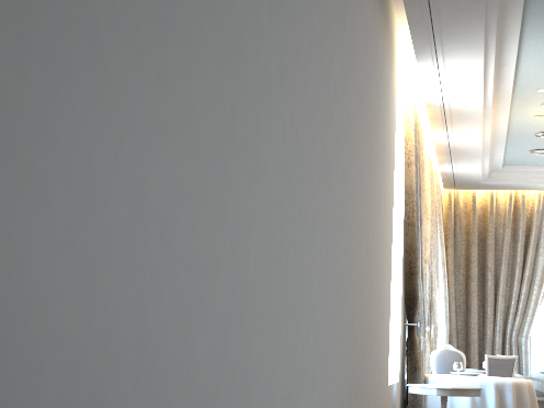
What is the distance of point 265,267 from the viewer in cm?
413

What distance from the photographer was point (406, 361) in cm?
1188

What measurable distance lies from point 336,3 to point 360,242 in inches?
81.6

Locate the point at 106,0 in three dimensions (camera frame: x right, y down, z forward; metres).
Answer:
(-0.40, -0.49, 2.36)

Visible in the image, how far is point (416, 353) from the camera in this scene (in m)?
11.6

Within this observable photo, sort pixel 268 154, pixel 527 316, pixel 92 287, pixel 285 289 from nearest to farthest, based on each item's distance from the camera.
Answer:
pixel 92 287 < pixel 268 154 < pixel 285 289 < pixel 527 316

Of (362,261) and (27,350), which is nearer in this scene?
(27,350)

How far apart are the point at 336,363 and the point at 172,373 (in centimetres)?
342

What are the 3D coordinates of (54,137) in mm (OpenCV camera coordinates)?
(-462, -141, 2078)

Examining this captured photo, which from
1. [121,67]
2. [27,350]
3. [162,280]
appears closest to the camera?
[27,350]

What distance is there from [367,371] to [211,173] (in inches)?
199

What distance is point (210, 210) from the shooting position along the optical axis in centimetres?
327

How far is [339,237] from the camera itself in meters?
6.26

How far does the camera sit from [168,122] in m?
2.82

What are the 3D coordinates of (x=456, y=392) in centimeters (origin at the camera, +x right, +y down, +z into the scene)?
(195, 198, 1018)

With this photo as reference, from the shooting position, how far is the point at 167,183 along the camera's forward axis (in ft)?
9.26

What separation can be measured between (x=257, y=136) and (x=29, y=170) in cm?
203

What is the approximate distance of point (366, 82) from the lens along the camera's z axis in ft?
24.9

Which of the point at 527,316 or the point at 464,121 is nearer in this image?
the point at 464,121

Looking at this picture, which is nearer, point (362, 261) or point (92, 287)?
point (92, 287)

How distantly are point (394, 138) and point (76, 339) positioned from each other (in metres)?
8.08

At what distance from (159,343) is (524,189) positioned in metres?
15.3

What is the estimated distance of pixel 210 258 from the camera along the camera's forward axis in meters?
3.28
